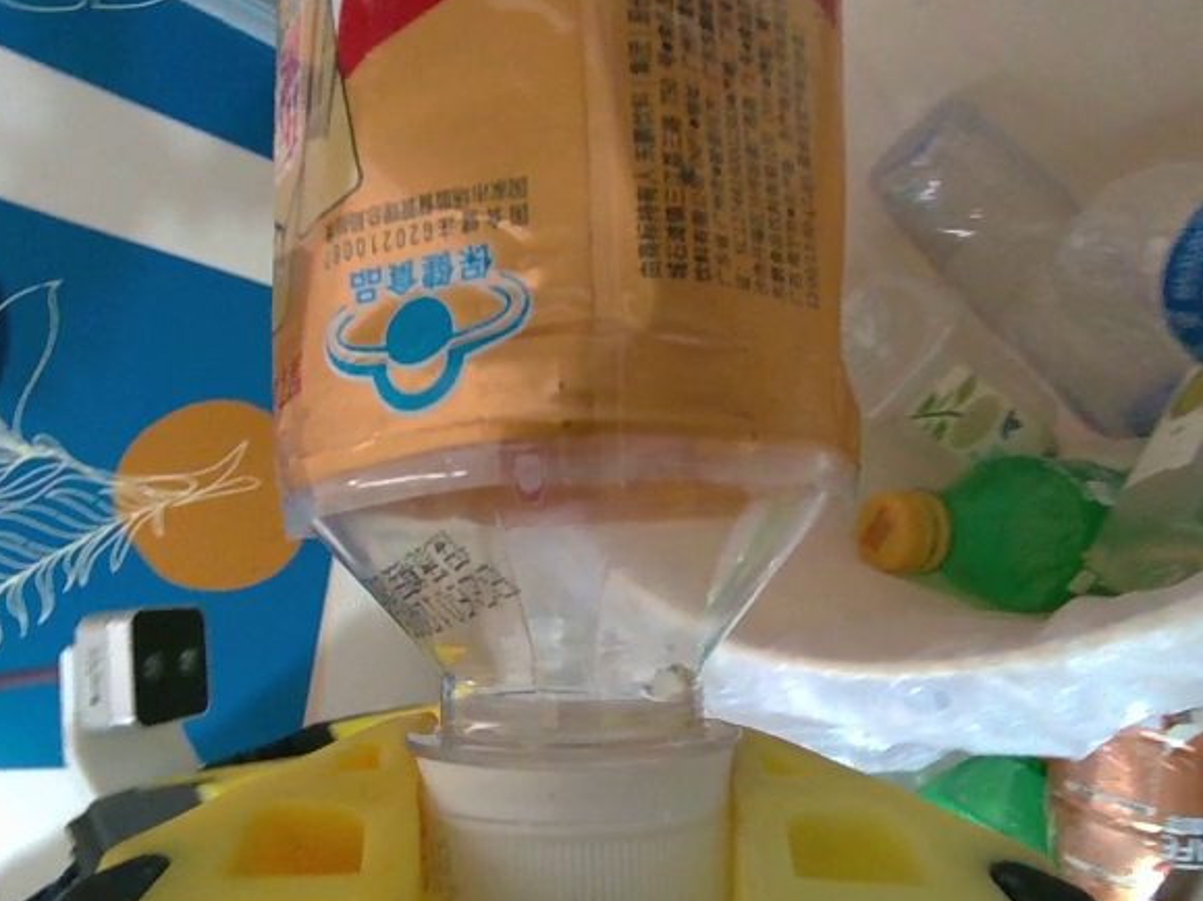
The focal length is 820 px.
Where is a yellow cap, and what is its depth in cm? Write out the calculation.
Location: (900, 524)
Opposite edges: (857, 533), (950, 533)
Apparent size = 950 − 857 = 93 px
Physical size ≈ 3.3 cm
Depth = focal length × physical size ÷ apparent size = 820 × 3.3 ÷ 93 = 29.1 cm
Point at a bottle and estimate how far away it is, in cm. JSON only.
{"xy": [1008, 534], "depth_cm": 29.2}
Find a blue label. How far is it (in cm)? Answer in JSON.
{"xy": [1201, 264], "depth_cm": 22.3}
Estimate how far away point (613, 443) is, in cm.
7.0
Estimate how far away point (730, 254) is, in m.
0.075
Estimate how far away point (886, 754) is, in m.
0.198
